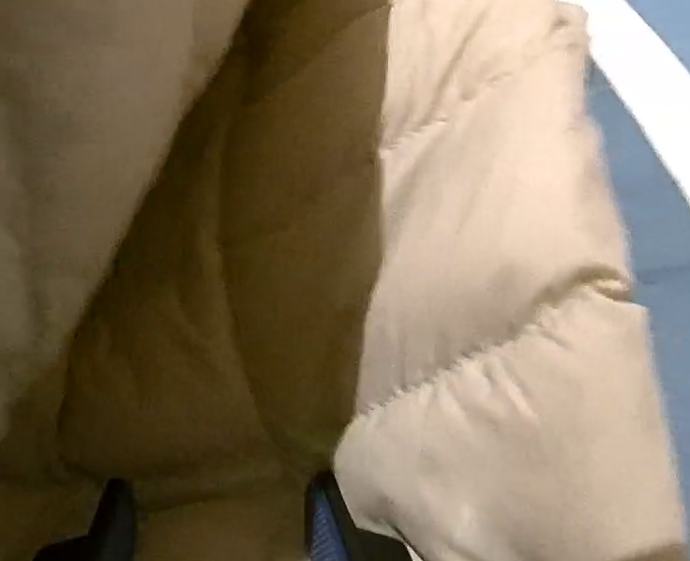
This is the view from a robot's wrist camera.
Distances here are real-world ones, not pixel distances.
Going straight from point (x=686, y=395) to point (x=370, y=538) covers 0.078 meters.
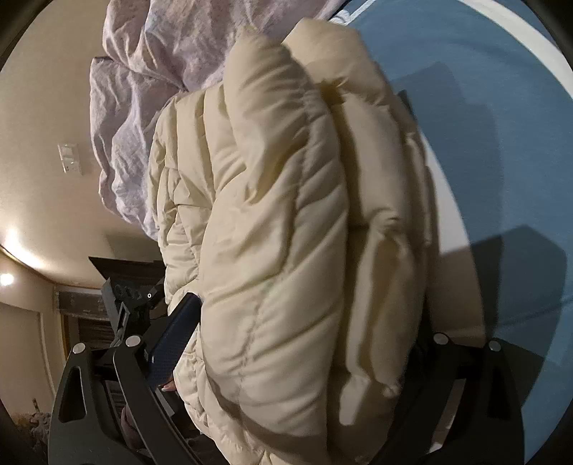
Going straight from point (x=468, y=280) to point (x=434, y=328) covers 0.030 meters.
